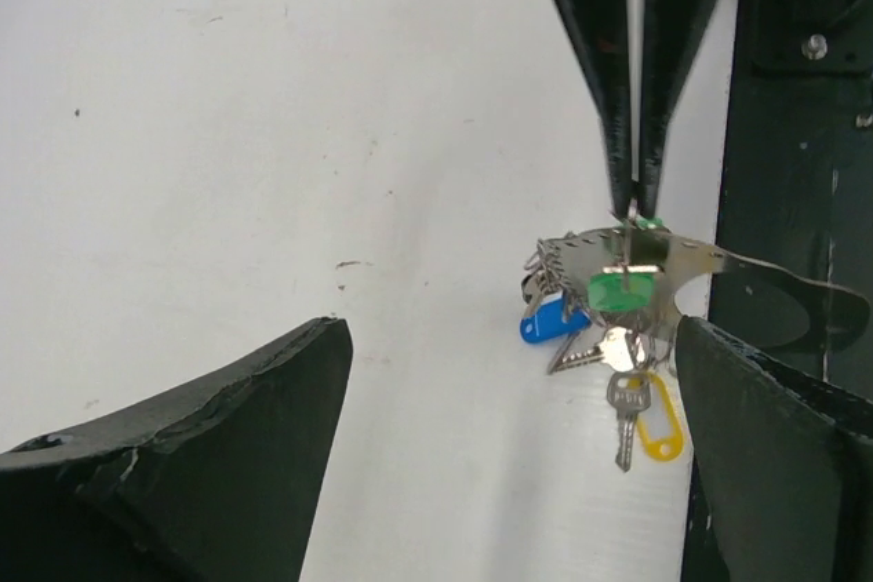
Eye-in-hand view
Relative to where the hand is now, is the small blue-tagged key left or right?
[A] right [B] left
A
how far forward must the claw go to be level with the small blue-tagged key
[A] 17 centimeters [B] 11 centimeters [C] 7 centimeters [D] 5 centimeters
B
